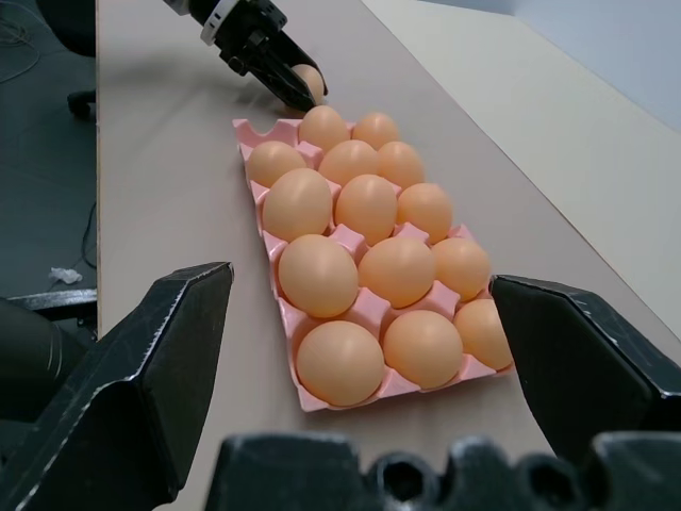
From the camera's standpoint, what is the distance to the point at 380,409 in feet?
0.71

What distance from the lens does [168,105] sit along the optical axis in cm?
36.6

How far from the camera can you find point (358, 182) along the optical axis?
27.3 centimetres

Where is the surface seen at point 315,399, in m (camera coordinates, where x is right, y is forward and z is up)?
(-0.009, 0.189, -0.066)

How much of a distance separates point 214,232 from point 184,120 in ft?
0.45

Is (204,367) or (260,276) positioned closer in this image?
(204,367)

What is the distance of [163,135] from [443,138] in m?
0.27

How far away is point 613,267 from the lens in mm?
347

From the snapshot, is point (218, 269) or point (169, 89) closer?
point (218, 269)

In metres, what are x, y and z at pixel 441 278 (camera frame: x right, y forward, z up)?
(0.064, 0.254, -0.015)

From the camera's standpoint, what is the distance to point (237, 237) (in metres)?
0.28

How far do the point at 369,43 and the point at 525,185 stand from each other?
1.037ft

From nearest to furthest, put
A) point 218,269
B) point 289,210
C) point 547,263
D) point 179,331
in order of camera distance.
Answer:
point 179,331 < point 218,269 < point 289,210 < point 547,263

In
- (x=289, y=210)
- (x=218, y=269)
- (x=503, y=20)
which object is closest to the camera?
(x=218, y=269)

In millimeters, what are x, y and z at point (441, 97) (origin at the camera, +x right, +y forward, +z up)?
(128, 509, 189)

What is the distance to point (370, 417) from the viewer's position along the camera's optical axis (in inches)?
8.40

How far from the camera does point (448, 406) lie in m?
0.23

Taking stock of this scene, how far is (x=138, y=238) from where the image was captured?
25.7 centimetres

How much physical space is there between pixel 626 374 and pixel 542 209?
36.3 centimetres

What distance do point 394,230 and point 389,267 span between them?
0.05 meters

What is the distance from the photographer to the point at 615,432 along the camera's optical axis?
63mm

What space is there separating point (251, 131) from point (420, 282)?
17.9 cm

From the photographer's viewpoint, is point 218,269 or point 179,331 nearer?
point 179,331
